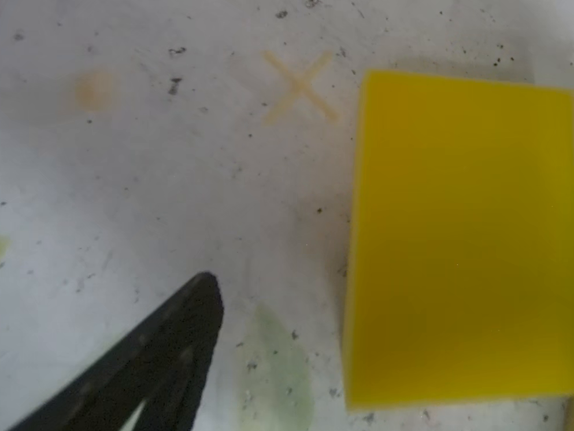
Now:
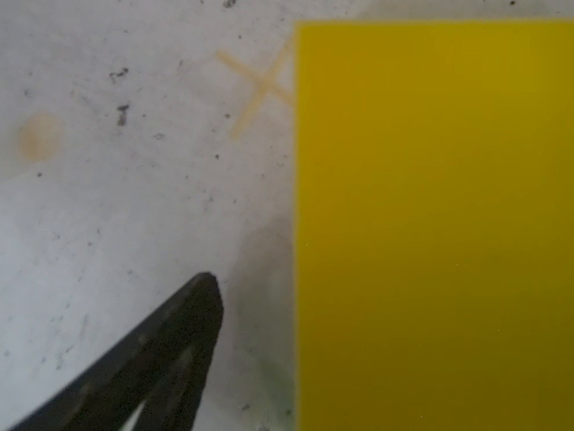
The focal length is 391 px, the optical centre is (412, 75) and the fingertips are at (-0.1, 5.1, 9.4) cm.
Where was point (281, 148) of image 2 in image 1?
[304, 139]
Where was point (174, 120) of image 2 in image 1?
[219, 99]
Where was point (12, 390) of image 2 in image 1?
[30, 305]
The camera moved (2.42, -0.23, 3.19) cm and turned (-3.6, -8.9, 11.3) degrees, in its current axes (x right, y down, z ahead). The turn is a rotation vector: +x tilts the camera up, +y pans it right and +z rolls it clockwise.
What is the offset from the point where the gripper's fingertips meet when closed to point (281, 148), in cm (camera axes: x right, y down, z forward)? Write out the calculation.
In image 1: (304, 139)
Lens distortion: small
Without the rotation = (304, 139) rotated by (3.6, 8.9, -11.3) degrees = (379, 126)
Disparity in x = 379 − 281 = 98 px
Pixels from centre = 379 − 412 = -33 px
Depth = (focal length × move right − pixels from centre × move ahead) ÷ disparity = (391 × 2.42 − (-33) × 3.19) ÷ 98 = (946.22 − (-105.27)) ÷ 98 = 1051.49 ÷ 98 = 10.7 cm
Right of the camera = (x − centre x) × depth ÷ focal length = (281 − 412) × 10.7 ÷ 391 = -3.6 cm
Down from the camera = (y − centre y) × depth ÷ focal length = (148 − 75) × 10.7 ÷ 391 = 2.0 cm
From the fingertips = (right, down, depth) − fingertips = (-3.6, 2.0, 10.7) − (-0.1, 5.1, 9.4) = (-3.5, -3.1, 1.3) cm
Between the fingers? no
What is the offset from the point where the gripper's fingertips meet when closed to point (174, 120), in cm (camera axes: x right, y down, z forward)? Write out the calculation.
In image 1: (219, 99)
Lens distortion: small
Without the rotation = (219, 99) rotated by (3.6, 8.9, -11.3) degrees = (295, 103)
Disparity in x = 295 − 174 = 121 px
Pixels from centre = 295 − 412 = -117 px
Depth = (focal length × move right − pixels from centre × move ahead) ÷ disparity = (391 × 2.42 − (-117) × 3.19) ÷ 121 = (946.22 − (-373.23)) ÷ 121 = 1319.45 ÷ 121 = 10.9 cm
Right of the camera = (x − centre x) × depth ÷ focal length = (174 − 412) × 10.9 ÷ 391 = -6.6 cm
Down from the camera = (y − centre y) × depth ÷ focal length = (120 − 75) × 10.9 ÷ 391 = 1.3 cm
From the fingertips = (right, down, depth) − fingertips = (-6.6, 1.3, 10.9) − (-0.1, 5.1, 9.4) = (-6.5, -3.8, 1.5) cm
Between the fingers? no
